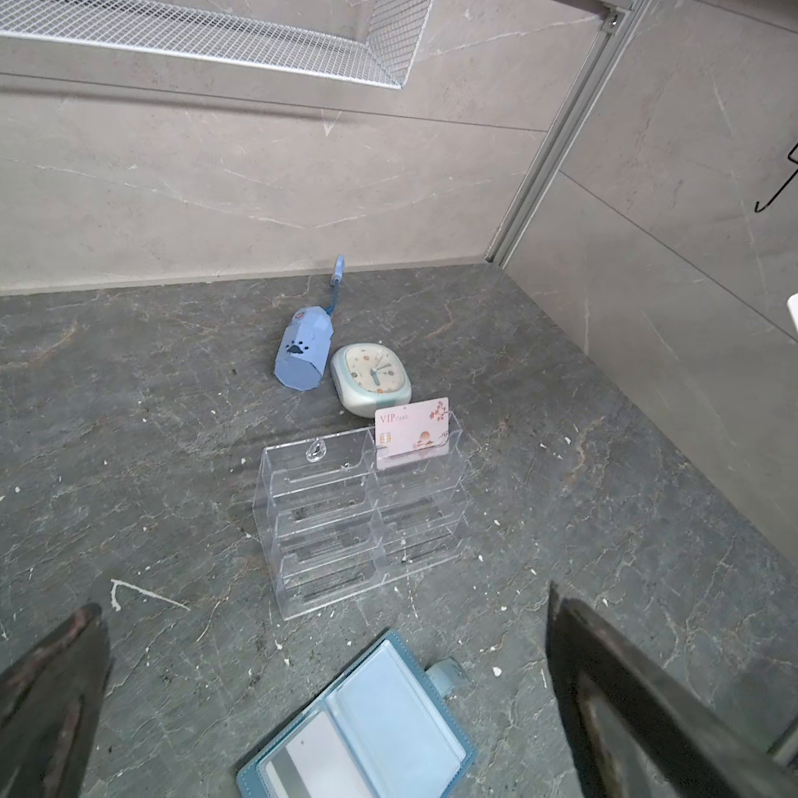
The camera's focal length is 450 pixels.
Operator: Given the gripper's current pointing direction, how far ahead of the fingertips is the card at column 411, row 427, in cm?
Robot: 30.7 cm
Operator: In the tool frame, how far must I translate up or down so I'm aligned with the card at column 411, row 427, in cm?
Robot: 14.7 cm down
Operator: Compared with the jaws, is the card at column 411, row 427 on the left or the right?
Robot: right
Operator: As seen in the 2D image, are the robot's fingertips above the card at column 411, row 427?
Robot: no
